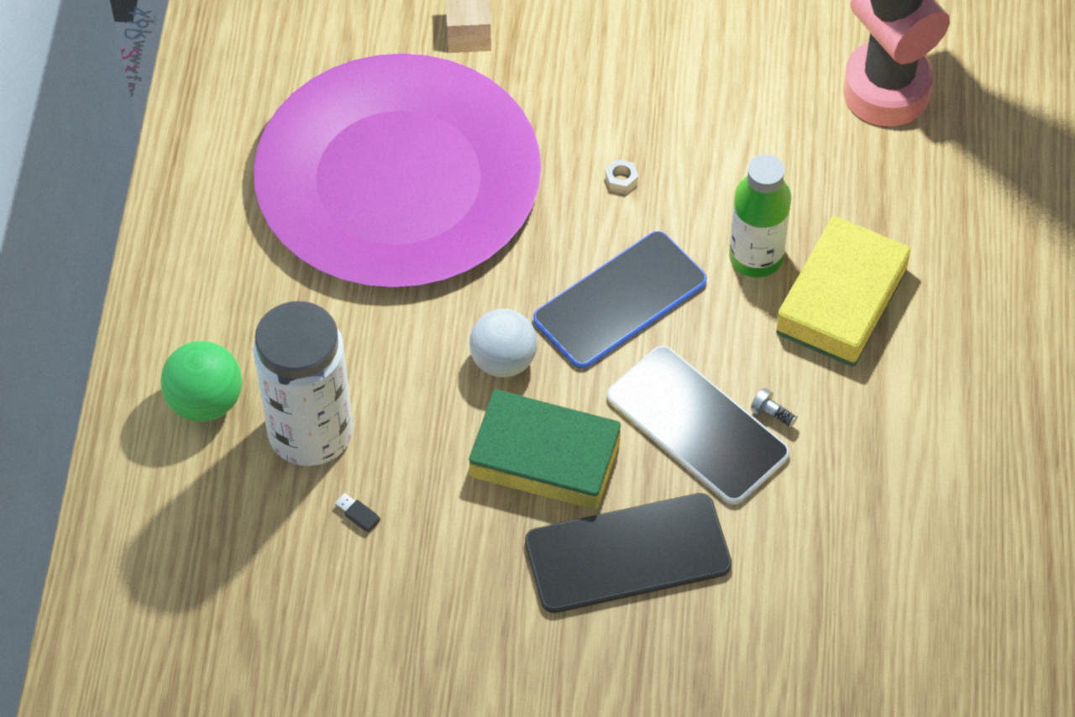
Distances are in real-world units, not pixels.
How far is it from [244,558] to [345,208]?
0.347 metres

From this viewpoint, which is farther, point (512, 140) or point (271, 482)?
point (512, 140)

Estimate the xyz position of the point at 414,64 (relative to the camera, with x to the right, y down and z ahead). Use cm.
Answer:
(-11.0, -26.3, 240.3)

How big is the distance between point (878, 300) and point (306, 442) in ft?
1.616

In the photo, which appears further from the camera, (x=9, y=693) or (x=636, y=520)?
(x=9, y=693)

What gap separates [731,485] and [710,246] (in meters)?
0.241

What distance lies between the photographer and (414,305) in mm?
2288

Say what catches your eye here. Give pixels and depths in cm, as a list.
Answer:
- nut (623, 170): 235.4 cm
- bottle (760, 218): 222.7 cm

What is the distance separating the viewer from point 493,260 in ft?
7.583

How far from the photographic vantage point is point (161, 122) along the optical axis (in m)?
2.390

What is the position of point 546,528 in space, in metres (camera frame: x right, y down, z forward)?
(0.007, 0.137, 2.164)

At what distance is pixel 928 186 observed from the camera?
235.1 centimetres

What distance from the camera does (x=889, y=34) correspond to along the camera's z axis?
228.2 centimetres

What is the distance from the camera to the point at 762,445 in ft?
7.232

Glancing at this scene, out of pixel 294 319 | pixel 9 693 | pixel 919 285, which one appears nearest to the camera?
pixel 294 319

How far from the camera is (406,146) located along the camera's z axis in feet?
7.778

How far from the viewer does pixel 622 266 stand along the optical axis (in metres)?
2.298

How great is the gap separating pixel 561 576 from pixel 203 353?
0.344 m
